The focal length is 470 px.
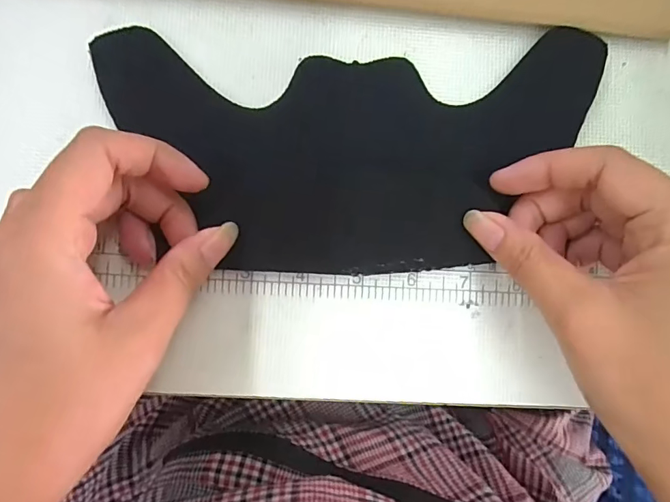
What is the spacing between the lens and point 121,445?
0.31 m

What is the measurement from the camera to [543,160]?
190mm

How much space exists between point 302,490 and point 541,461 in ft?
0.74

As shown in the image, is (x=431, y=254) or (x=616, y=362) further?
(x=431, y=254)

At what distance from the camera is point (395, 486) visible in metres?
0.29

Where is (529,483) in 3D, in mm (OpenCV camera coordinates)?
(144, 172, 346)

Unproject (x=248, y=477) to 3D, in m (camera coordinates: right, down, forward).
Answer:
(-0.049, 0.128, 0.263)

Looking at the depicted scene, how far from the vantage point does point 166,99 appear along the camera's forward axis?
8.31 inches

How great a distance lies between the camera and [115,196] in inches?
7.10

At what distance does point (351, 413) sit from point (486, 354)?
0.14 m

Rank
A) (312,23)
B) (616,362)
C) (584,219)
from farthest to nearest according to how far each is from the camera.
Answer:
(312,23) → (584,219) → (616,362)

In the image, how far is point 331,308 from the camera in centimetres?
21.4

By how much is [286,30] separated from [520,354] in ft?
0.62

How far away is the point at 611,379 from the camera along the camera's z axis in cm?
16.1

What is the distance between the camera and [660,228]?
15.8 centimetres

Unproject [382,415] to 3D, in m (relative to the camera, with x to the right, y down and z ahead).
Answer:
(0.033, 0.114, 0.323)

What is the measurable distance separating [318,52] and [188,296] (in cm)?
12.7

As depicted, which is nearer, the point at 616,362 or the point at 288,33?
the point at 616,362

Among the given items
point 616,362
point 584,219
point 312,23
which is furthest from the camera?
point 312,23

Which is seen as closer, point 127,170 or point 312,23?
point 127,170

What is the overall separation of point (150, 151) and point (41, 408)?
0.09 meters

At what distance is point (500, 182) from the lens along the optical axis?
20.2cm

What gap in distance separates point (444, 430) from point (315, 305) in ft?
0.62
